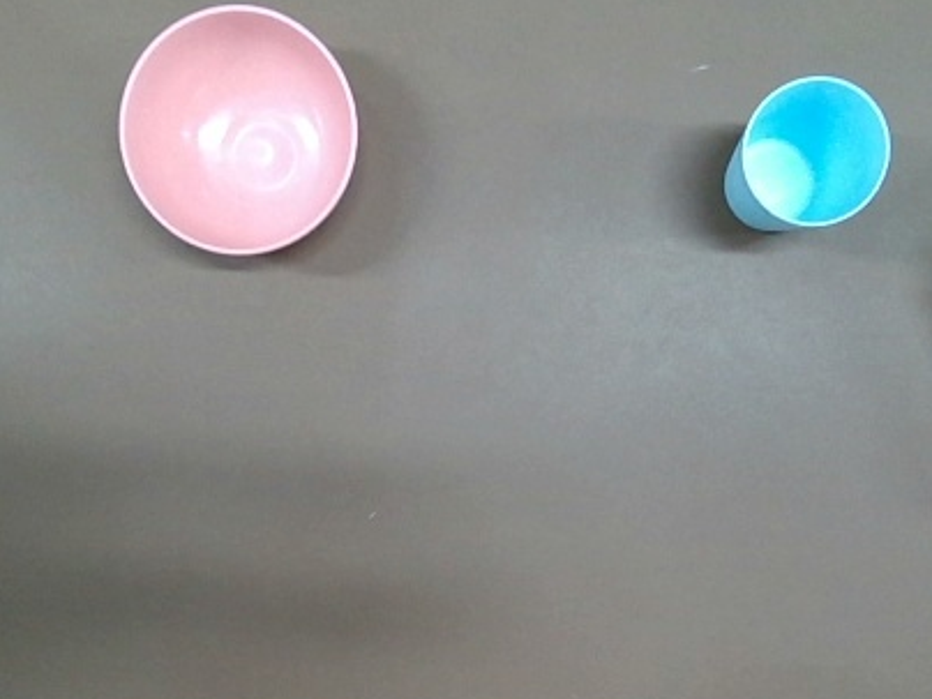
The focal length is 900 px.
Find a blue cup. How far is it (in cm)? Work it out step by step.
Position in the image: (810, 162)
Opposite edges: (807, 77), (807, 227)
Size in pixels = 227 - 77 = 150 px
Physical size ≈ 8.4 cm
Depth = focal length × physical size / size in pixels = 900 × 8.4 / 150 = 50.4 cm
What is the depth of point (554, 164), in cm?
53.6
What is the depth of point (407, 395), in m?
0.56
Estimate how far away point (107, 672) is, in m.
0.58
